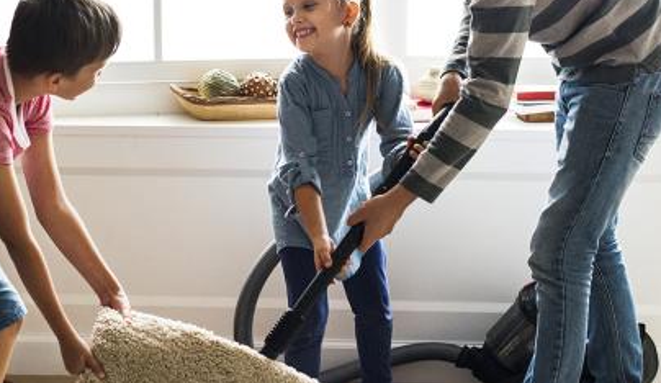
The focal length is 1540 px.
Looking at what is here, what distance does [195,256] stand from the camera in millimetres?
3734

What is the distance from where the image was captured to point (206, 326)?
377cm

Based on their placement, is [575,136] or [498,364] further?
[498,364]

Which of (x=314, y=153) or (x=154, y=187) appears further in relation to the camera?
(x=154, y=187)

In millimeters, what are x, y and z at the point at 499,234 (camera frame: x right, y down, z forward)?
(406, 104, 3708)

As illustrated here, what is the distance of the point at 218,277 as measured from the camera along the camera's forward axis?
3.74 m

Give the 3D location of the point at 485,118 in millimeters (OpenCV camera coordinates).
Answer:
(275, -130, 2748)

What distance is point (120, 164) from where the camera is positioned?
3681mm

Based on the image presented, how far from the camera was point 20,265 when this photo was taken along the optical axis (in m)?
2.66

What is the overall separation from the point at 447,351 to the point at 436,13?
84 centimetres

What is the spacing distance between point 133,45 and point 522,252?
3.58ft

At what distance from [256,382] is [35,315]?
1.12m

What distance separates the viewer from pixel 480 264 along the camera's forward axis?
373cm

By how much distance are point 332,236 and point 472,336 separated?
72 centimetres

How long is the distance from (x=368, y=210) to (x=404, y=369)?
107 centimetres

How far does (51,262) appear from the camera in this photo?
374 centimetres

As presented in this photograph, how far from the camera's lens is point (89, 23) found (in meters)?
2.59

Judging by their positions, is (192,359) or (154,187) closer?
(192,359)

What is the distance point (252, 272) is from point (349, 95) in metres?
0.51

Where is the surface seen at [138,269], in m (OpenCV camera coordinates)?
(-0.47, 0.19, 3.74)

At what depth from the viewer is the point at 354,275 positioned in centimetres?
328
